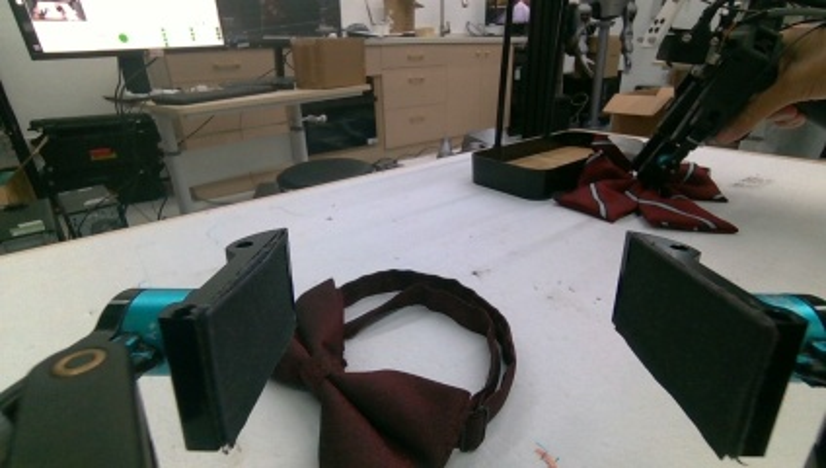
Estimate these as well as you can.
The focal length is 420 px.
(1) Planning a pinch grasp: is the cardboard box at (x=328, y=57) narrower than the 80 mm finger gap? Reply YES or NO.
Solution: NO
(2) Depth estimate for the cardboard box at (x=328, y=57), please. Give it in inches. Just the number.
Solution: 62.0
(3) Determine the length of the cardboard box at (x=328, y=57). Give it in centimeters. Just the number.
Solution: 27.3
